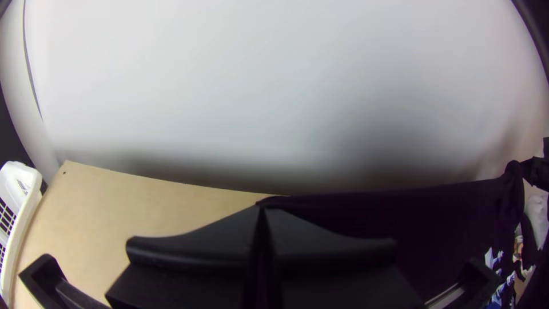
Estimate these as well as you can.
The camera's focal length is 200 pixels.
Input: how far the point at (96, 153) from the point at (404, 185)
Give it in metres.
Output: 0.733 metres
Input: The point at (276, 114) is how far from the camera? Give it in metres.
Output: 0.273 metres
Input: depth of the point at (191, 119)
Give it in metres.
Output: 0.287 metres
